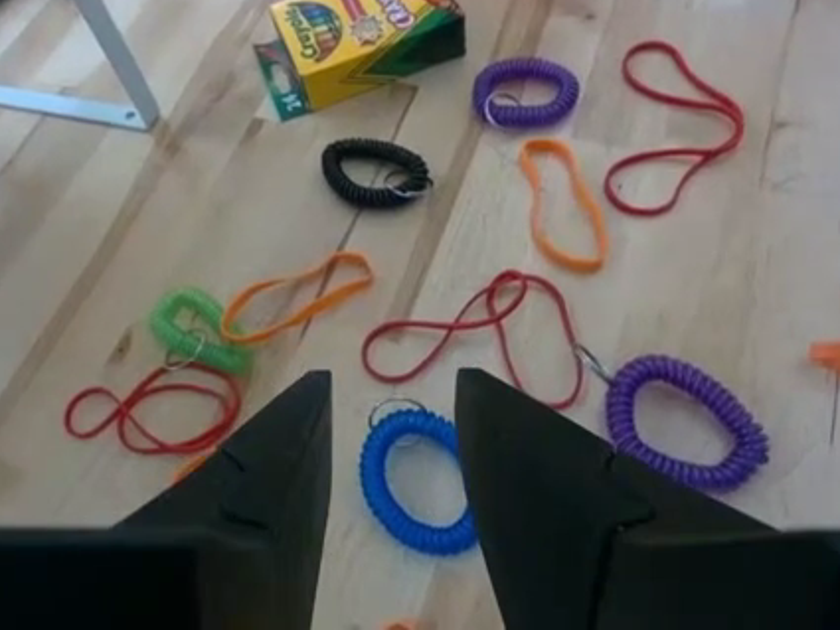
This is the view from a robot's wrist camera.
| lateral correction for the green coil located at x=198, y=346 (m) | 0.07 to the left |
| fingertip-to-yellow-and-green crayon box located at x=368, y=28 distance (m) | 0.29 |
| remaining TCP advance to the black coil located at x=352, y=149 (m) | 0.25 |
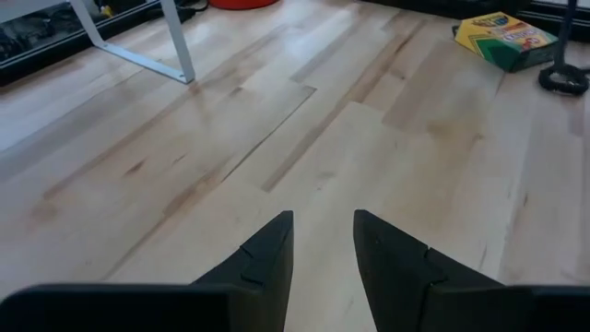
| lateral correction for the yellow-and-green crayon box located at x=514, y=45 (m) | 0.25 to the right |
| remaining TCP advance to the yellow-and-green crayon box (m) | 0.29 |
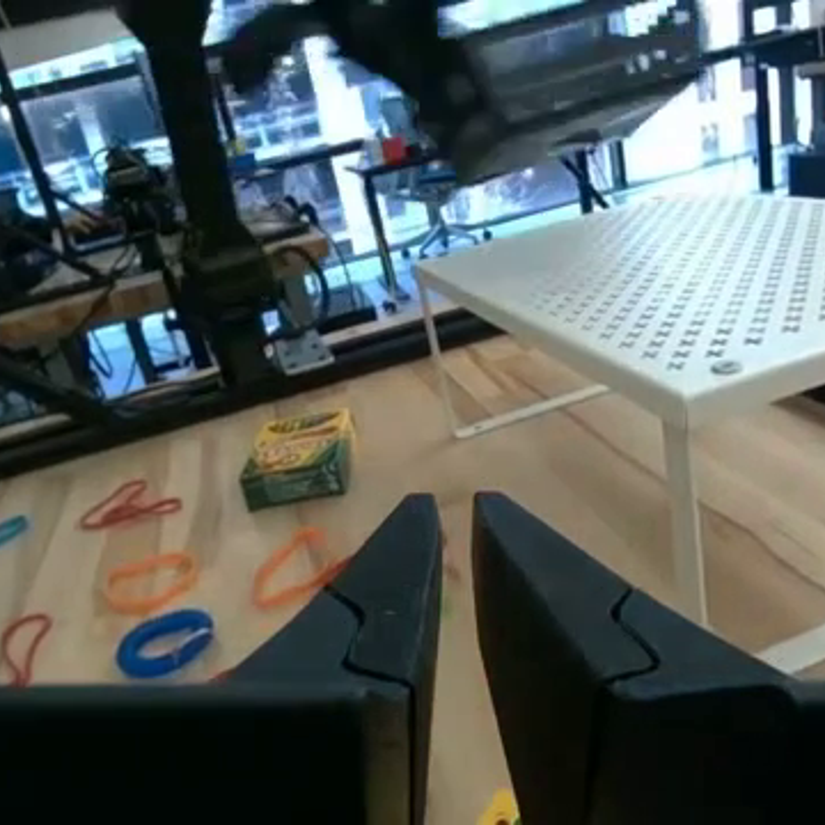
| lateral correction for the white perforated metal rack located at x=713, y=301 (m) | 0.12 to the right |
| remaining TCP advance to the white perforated metal rack located at x=713, y=301 (m) | 0.21 |
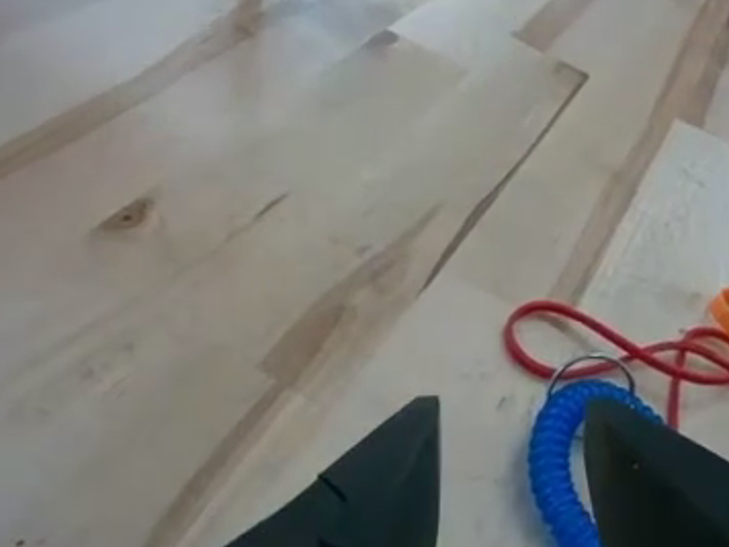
| remaining TCP advance to the blue coil located at x=570, y=523 (m) | 0.03 |
